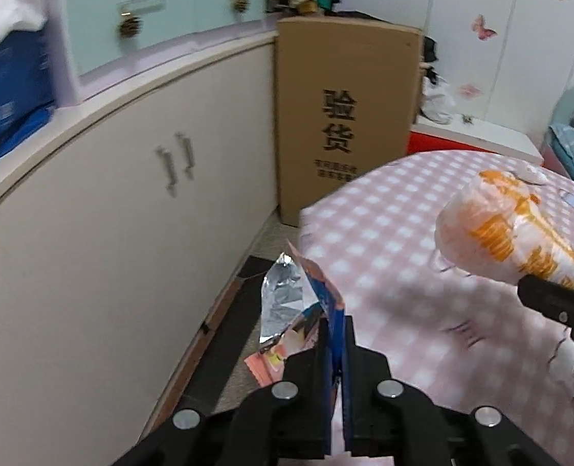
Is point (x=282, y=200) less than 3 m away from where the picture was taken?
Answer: Yes
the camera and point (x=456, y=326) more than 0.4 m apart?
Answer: No
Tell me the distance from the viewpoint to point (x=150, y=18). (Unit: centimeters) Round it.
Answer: The depth is 53 cm.
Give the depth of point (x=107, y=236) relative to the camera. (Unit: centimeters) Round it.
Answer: The camera is 52 cm from point (x=107, y=236).
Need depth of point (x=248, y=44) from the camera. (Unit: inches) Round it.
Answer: Approximately 30 in.
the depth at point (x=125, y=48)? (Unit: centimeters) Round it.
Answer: About 52 cm.
